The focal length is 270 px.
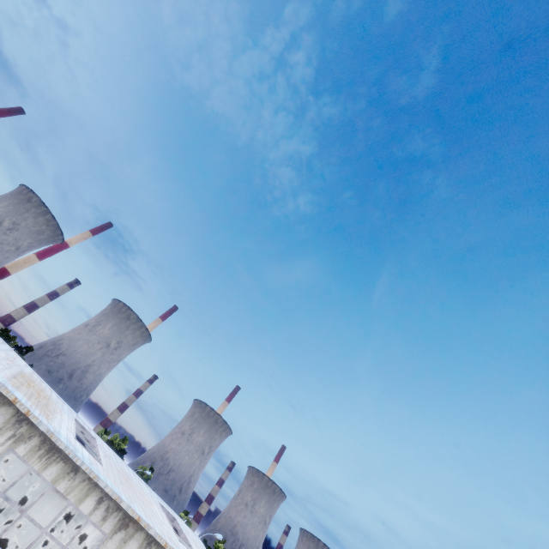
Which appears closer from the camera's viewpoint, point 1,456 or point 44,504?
point 1,456

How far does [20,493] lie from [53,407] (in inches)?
565

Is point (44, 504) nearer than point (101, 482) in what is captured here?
No

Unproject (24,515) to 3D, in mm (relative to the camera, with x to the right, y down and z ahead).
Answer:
(-9451, 9094, 10375)

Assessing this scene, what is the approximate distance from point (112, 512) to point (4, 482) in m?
16.8

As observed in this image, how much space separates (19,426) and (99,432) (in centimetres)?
6000

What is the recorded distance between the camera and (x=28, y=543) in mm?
20781

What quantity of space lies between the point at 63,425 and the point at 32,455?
2610mm

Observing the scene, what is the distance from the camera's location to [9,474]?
2098 cm

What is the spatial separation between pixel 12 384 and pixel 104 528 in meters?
7.24

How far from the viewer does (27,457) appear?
10.7 meters

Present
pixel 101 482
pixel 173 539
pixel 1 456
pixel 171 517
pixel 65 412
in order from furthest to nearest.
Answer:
1. pixel 171 517
2. pixel 65 412
3. pixel 173 539
4. pixel 101 482
5. pixel 1 456

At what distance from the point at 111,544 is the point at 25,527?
16.9 m

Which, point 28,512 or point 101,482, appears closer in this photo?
point 101,482

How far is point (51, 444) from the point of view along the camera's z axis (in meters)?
11.2

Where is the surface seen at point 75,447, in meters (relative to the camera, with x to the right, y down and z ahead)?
(-8.79, 7.65, 12.15)

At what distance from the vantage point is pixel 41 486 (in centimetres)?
2192

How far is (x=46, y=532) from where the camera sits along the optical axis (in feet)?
34.9

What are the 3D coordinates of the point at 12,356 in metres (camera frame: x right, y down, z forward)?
(-14.75, 4.61, 15.45)

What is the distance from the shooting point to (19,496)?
21.0m

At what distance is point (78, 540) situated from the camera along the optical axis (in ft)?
73.9

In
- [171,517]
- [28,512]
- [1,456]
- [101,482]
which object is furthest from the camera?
[28,512]

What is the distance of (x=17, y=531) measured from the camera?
2058 centimetres
